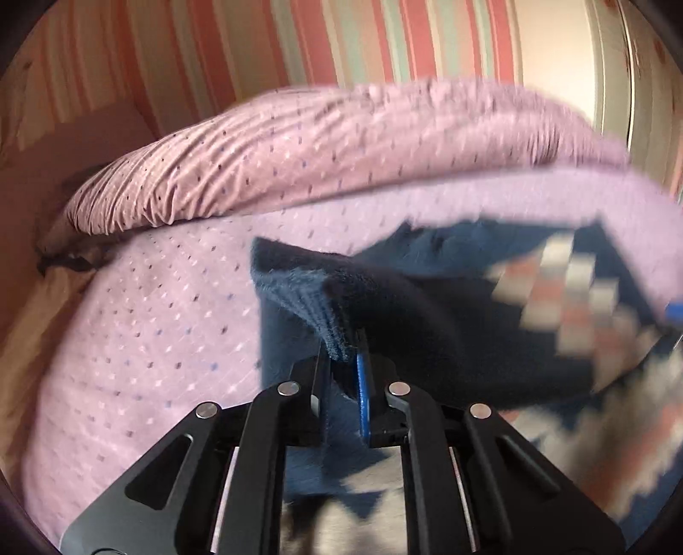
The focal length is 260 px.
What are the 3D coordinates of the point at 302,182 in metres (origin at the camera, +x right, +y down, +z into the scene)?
(-0.065, -0.157, 0.430)

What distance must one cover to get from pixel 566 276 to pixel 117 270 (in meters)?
0.76

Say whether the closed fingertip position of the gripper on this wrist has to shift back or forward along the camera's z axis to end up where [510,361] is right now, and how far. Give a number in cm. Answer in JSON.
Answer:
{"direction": "forward", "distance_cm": 2.0}

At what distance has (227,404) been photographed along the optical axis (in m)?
0.21

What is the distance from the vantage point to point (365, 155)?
0.41m

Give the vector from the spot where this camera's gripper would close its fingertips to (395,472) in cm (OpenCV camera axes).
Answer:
(3.6, 9.6, 0.4)

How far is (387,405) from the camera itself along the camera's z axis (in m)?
0.07

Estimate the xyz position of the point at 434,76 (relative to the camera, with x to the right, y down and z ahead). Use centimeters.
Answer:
(48.8, -103.2, 102.7)

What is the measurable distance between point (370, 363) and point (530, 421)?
0.457 ft

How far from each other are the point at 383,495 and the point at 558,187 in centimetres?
59.6

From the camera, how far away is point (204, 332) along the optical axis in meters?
0.28

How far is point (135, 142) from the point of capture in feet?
3.12

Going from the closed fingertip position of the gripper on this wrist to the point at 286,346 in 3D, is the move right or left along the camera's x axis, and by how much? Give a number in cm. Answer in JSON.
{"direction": "left", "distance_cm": 4.4}

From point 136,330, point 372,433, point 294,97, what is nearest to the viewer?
point 372,433

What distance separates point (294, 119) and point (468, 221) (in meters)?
0.36

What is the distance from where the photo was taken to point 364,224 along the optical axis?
37.7cm

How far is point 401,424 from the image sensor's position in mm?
66

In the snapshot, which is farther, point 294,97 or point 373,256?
point 294,97

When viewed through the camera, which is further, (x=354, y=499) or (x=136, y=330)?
(x=136, y=330)

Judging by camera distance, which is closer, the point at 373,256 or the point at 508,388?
the point at 508,388

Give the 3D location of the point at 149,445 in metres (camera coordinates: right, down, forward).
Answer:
(-0.198, 0.176, 0.174)

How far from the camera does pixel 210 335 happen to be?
0.28 m

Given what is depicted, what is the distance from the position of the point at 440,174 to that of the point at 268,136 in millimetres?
321

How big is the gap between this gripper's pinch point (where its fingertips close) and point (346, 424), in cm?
7.6

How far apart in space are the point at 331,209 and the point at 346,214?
0.03 metres

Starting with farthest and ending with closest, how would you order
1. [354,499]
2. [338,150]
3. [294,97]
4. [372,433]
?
[294,97] → [338,150] → [354,499] → [372,433]

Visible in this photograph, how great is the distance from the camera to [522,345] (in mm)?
159
